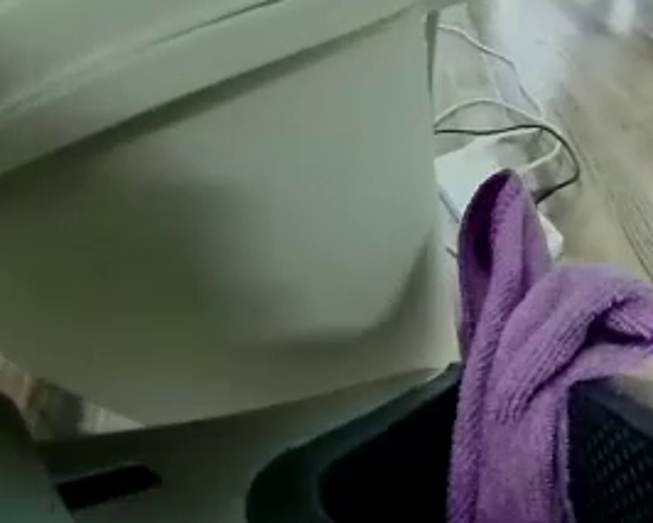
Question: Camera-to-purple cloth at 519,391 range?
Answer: ~8.2 centimetres

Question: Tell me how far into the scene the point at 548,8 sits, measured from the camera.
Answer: ~80.7 centimetres

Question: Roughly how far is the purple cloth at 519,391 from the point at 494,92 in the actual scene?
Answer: ~69.3 centimetres

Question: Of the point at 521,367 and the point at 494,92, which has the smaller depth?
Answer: the point at 521,367

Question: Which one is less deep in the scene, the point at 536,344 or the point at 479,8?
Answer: the point at 536,344

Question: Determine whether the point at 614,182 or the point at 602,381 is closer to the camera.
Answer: the point at 602,381

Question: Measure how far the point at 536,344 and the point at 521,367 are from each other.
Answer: ~0.7 centimetres

